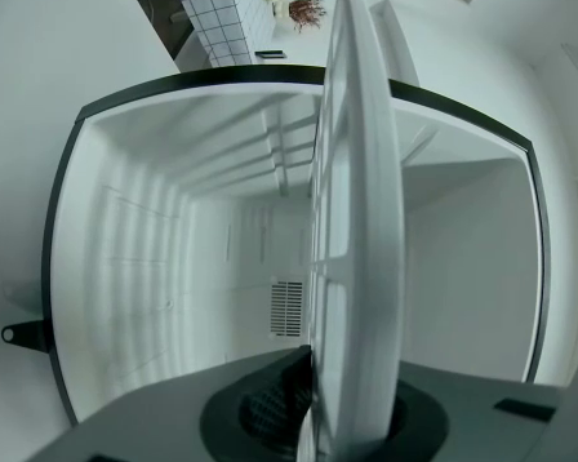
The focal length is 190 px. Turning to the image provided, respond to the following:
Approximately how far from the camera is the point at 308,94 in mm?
119

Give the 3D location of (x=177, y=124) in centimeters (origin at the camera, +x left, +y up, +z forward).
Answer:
(9.7, 9.2, 15.0)

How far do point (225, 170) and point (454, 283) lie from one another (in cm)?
32.0

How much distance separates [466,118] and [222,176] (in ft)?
0.868

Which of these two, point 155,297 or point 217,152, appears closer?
point 217,152

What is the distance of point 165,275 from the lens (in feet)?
0.882

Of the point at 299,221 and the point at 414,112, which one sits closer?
the point at 414,112

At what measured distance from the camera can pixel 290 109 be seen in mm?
133

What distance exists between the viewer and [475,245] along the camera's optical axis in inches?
6.45

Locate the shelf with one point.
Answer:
(352, 243)

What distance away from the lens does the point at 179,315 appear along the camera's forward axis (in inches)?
11.48

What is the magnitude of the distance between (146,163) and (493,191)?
38.8 cm

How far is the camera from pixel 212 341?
0.300 meters

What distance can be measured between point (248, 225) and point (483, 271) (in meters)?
0.334

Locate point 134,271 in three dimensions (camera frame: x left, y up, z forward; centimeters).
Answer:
(19.2, -4.6, 21.0)

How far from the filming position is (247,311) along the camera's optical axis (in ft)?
1.003

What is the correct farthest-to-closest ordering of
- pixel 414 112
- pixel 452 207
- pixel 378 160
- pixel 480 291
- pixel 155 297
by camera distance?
pixel 155 297 → pixel 452 207 → pixel 480 291 → pixel 414 112 → pixel 378 160

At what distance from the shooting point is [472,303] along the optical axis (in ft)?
0.509
